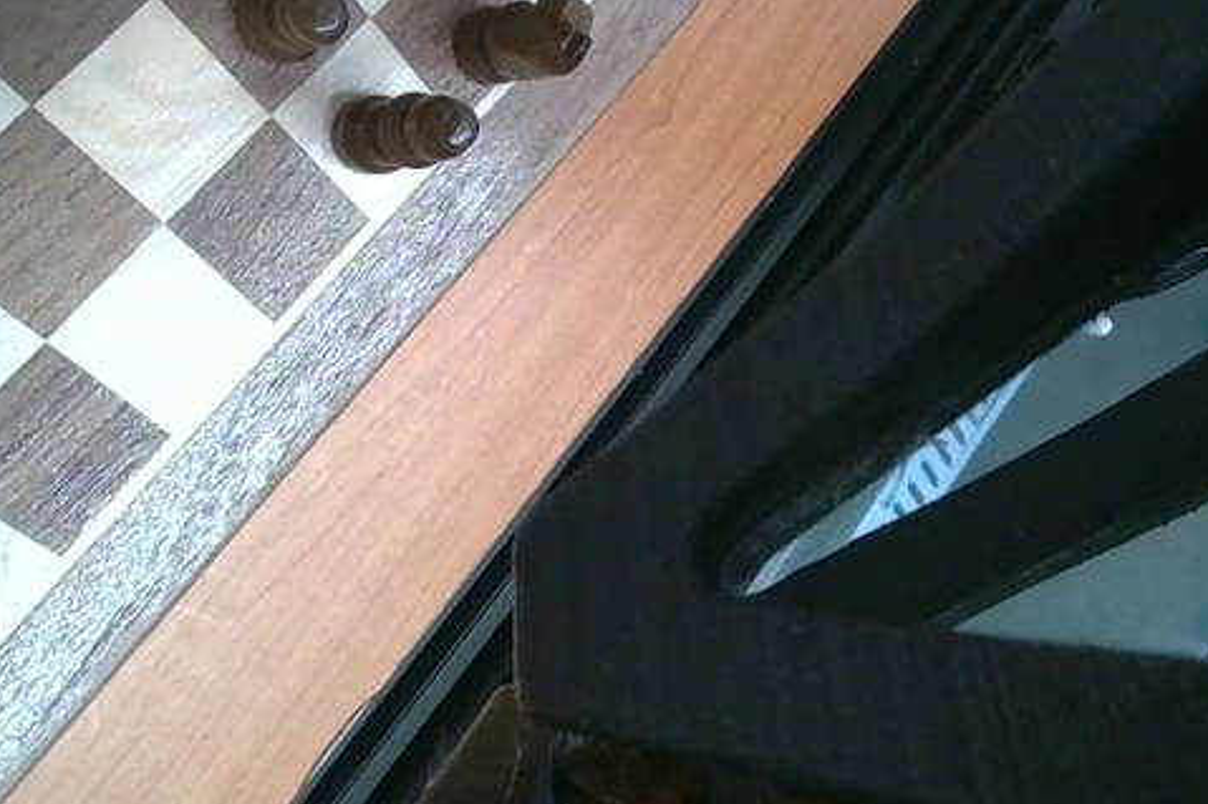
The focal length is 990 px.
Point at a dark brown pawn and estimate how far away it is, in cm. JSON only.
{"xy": [409, 129], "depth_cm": 18.4}
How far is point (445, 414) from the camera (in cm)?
26.6
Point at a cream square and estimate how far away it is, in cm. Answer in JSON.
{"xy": [150, 104], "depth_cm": 18.6}
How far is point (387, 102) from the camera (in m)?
0.202
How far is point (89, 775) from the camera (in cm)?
22.6
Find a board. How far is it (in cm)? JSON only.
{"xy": [117, 278], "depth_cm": 18.9}
